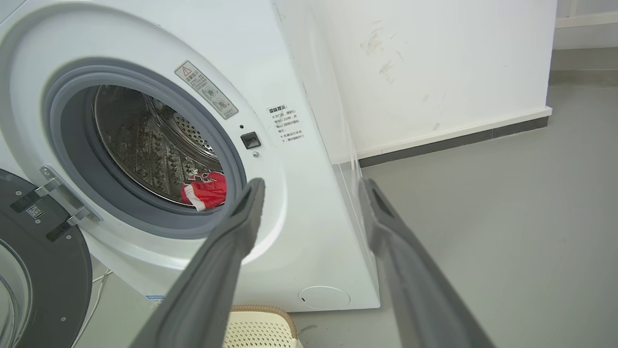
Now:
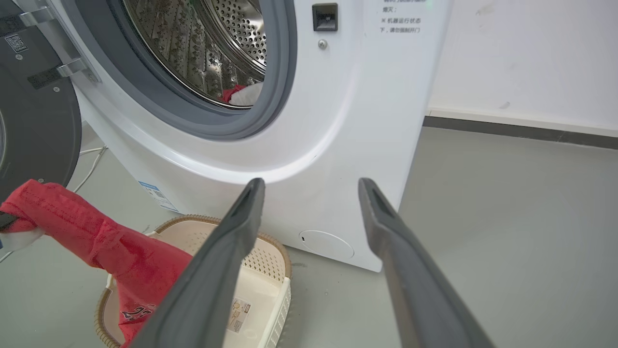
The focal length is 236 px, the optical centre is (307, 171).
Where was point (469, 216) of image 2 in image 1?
[442, 228]
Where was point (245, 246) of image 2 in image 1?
on the gripper
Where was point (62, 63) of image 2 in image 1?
[70, 215]
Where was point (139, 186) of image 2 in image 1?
[146, 301]
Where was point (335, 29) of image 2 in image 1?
[259, 144]
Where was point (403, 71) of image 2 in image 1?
[308, 158]
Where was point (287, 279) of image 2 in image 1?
[294, 340]
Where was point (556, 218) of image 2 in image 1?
[513, 203]
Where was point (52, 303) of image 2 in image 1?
out of view
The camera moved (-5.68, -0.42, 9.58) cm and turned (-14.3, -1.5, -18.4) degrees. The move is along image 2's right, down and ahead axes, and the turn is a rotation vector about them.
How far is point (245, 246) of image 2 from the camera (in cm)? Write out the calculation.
Same point in image 1: it moves with the camera, so can't triangulate
Depth by eye ~ 8.4 cm
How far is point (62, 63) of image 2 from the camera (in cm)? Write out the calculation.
Same point in image 1: (70, 215)
Lens distortion: too large to triangulate
Depth by eye ~ 35.1 cm
